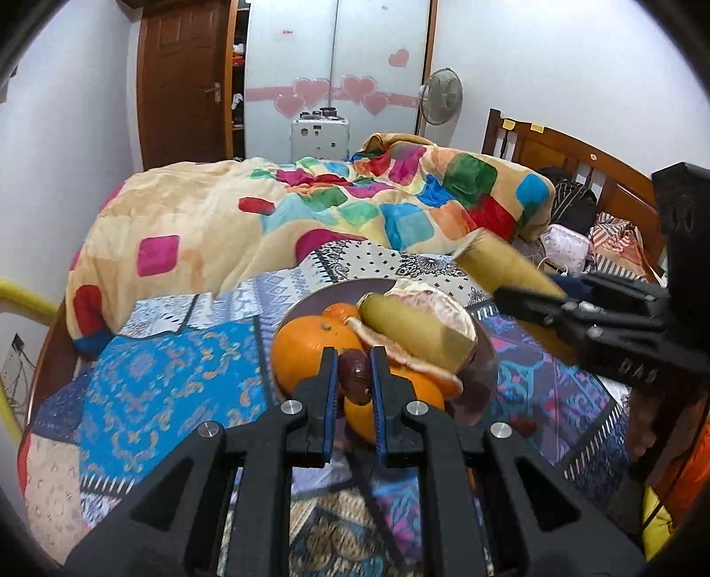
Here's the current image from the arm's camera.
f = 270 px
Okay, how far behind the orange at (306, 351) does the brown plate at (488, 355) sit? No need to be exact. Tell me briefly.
Close to 49 millimetres.

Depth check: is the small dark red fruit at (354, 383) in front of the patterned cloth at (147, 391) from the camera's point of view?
Yes

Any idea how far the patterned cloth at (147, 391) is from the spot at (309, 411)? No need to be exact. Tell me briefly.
About 212 millimetres apart.

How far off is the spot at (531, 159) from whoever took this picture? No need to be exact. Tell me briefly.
About 1146 millimetres from the camera.

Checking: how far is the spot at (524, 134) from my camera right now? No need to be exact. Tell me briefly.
Looks like 1132 millimetres.

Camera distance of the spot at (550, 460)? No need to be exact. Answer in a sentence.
The spot at (550, 460) sits about 147 millimetres away.

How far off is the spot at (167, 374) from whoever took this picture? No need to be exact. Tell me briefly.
Depth: 199 millimetres.

